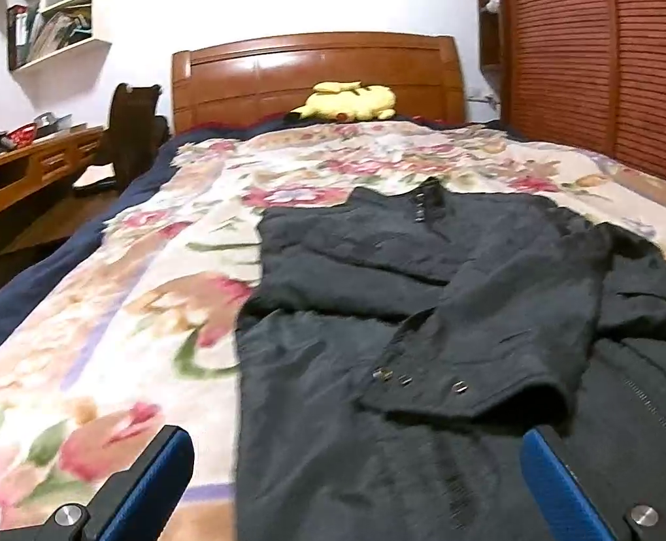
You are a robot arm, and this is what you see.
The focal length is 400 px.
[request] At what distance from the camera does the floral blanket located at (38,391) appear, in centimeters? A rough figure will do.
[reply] Depth: 28 cm.
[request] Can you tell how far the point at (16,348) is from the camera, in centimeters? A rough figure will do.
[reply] Its depth is about 35 cm.
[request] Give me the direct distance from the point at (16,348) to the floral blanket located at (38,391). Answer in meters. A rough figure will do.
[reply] Just about 0.12 m.
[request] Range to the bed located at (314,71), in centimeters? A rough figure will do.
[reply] Somewhere near 176 cm.
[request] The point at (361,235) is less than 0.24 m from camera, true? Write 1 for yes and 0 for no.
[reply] 0
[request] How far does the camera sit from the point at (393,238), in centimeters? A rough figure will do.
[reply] 44 cm or so.
